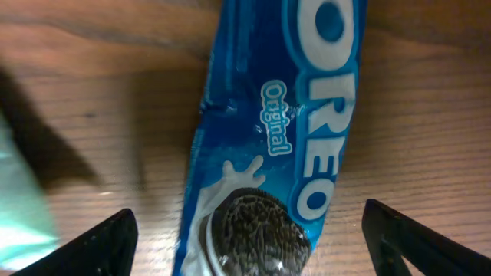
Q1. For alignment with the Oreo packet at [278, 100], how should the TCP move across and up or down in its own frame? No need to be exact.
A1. right 0 inches, up 2 inches

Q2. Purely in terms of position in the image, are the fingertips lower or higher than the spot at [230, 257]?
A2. higher

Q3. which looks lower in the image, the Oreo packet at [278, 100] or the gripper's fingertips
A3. the gripper's fingertips

